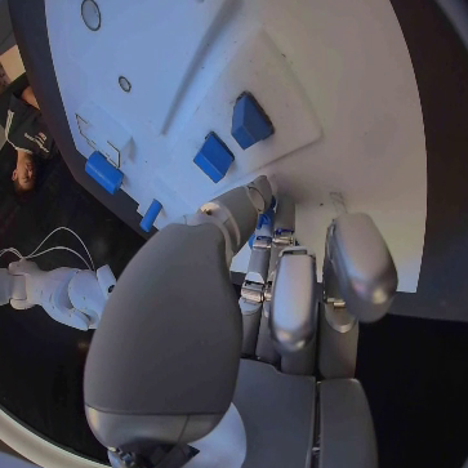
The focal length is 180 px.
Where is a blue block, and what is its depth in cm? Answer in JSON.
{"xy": [250, 123], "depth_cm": 7.4}
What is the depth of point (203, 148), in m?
0.101
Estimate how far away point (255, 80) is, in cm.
6.7
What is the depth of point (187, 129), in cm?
11.3
